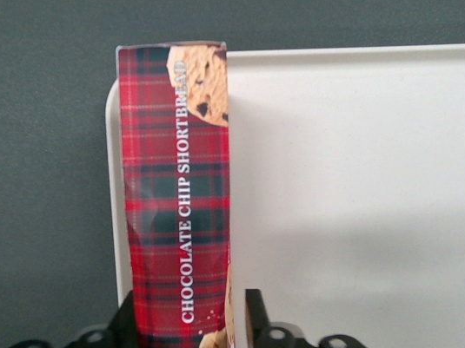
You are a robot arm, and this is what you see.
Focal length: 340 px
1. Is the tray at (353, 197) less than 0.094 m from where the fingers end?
no
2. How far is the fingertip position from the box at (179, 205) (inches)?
approximately 2.7 in
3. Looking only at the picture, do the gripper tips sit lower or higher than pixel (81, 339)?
higher
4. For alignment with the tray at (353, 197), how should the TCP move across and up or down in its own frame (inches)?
right 3.9 in / up 1.6 in
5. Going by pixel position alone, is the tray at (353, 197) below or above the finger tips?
above
